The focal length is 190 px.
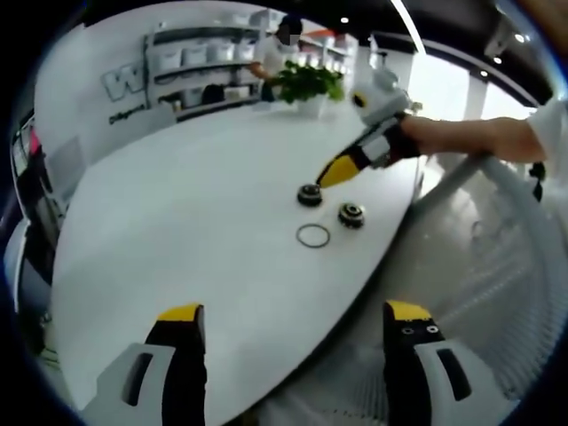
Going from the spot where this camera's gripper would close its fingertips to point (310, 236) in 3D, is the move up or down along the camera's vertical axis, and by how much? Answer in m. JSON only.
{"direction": "up", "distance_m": 0.034}

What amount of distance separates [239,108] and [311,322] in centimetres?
129.3

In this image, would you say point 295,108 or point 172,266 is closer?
point 172,266

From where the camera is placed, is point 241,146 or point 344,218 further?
point 241,146

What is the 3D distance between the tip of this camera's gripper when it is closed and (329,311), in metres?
0.080

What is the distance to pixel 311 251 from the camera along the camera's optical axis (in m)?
0.235

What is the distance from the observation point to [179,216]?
0.899 ft

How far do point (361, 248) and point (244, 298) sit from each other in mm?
161

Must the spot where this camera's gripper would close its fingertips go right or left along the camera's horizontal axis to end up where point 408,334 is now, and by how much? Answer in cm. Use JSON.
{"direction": "right", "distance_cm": 5.4}

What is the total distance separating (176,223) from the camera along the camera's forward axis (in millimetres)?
263

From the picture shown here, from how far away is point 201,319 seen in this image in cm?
9.0

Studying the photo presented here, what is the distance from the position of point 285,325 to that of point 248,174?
301 millimetres

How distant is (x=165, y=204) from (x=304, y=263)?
0.275 metres

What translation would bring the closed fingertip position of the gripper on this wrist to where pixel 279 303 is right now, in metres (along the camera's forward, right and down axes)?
(0.066, -0.015, 0.030)

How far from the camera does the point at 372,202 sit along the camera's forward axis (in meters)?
0.319

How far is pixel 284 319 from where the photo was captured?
0.169 meters

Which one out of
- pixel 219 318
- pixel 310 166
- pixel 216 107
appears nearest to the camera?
pixel 219 318

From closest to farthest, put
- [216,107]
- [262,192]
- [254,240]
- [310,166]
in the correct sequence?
[254,240] → [262,192] → [310,166] → [216,107]

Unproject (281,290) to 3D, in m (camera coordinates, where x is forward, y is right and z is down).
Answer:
(0.194, -0.009, 0.078)

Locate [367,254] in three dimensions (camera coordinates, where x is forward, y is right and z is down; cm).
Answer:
(23.2, 10.2, 4.8)

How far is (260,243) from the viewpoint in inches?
9.51

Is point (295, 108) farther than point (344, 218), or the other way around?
point (295, 108)

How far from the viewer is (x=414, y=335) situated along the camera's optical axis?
0.063 metres

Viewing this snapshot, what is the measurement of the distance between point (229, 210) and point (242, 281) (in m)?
0.130

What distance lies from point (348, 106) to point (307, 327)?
1.675m

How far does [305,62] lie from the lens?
2.550 metres

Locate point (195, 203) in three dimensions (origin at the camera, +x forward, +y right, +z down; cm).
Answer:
(30.1, -16.5, -2.5)
